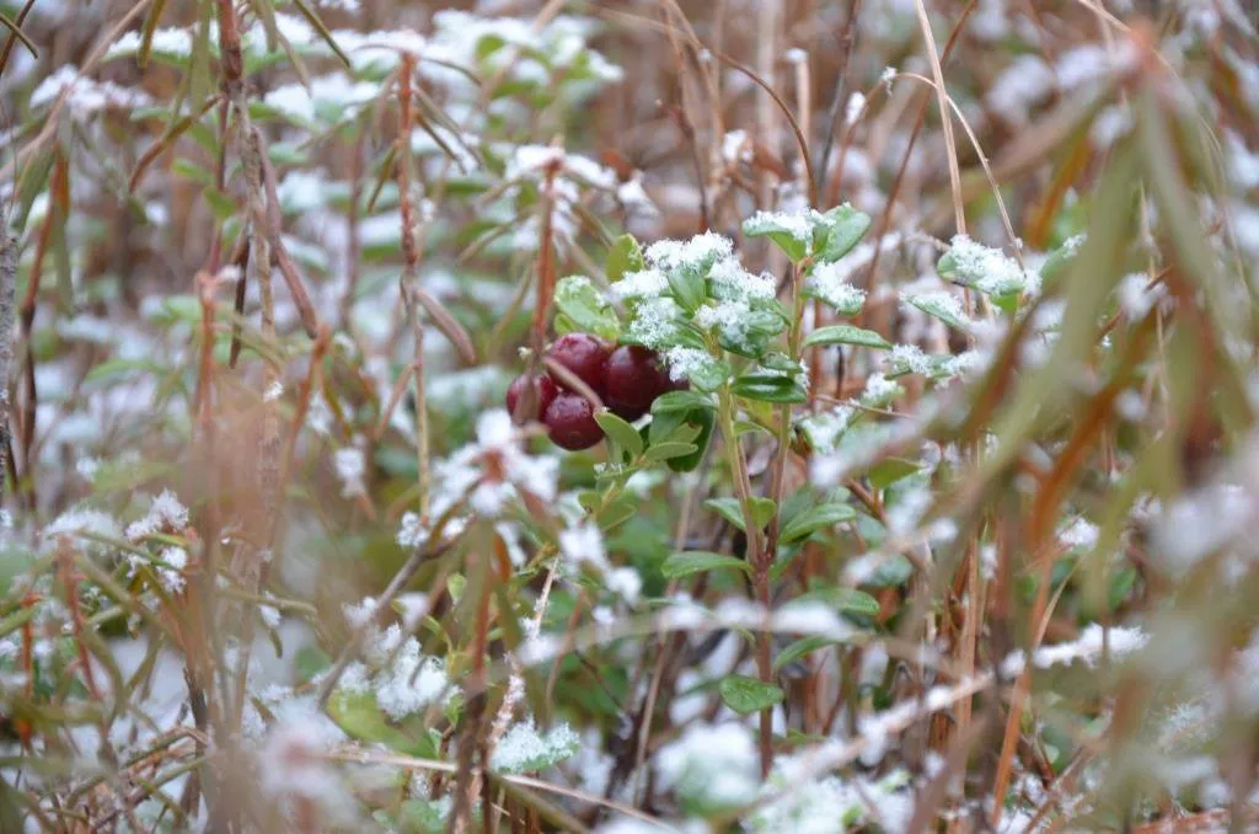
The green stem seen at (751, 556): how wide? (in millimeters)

2 millimeters

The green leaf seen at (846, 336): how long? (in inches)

0.4 inches

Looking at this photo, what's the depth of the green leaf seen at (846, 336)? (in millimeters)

248 millimeters

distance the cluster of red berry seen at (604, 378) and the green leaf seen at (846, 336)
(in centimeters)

3.4 centimeters

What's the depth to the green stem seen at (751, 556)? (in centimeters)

25.7 centimeters

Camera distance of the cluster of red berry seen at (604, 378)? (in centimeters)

25.7 centimeters

